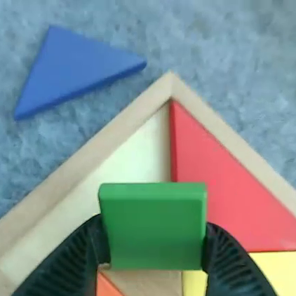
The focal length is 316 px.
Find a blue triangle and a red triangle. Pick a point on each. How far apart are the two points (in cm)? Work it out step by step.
Blue triangle: at (68, 71), depth ≈ 14.0 cm
Red triangle: at (225, 189), depth ≈ 14.1 cm
Gap across the image ≈ 8.7 cm
Depth gap = 14.1 - 14.0 = 0.1 cm
Straight-line distance = √(gap across the image² + depth gap²) = √(8.7² + 0.1²) = 8.7 cm
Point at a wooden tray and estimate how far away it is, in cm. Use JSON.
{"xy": [64, 178], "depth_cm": 13.2}
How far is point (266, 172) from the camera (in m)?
0.146
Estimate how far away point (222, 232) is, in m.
0.111
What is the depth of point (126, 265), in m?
0.118
